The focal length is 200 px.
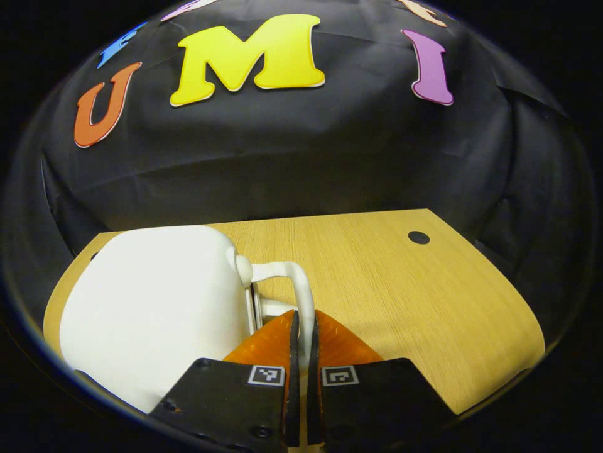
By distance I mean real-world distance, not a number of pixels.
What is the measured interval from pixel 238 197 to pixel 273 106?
0.25m

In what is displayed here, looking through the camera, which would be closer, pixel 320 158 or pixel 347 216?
pixel 320 158

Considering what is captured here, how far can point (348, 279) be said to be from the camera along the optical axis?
12.96 inches

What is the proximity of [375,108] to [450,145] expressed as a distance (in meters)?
0.28

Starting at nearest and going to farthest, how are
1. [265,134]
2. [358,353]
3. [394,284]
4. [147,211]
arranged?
[358,353]
[394,284]
[265,134]
[147,211]

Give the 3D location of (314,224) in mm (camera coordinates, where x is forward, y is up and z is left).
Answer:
(486, 4, -31)

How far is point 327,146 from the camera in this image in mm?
412

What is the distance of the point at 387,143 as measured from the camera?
1.376ft

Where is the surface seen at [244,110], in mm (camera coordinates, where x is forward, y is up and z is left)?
(344, 276, 122)

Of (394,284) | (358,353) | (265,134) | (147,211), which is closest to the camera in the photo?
(358,353)

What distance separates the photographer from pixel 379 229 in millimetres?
457

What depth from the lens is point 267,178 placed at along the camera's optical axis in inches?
17.57

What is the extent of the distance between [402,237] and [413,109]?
0.37 metres

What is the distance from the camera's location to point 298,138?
39.4 cm

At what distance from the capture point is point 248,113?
1.147 feet

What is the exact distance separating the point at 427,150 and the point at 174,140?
2.104 feet

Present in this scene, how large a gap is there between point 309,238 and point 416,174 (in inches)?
14.32

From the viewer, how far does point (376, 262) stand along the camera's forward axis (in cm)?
36.2

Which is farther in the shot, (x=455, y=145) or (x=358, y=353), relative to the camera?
(x=455, y=145)

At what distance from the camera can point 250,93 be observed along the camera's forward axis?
325 millimetres

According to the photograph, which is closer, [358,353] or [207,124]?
[358,353]

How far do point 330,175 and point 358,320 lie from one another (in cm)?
35.7

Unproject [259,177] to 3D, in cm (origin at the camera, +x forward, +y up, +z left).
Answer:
(44.2, 12.7, 9.6)
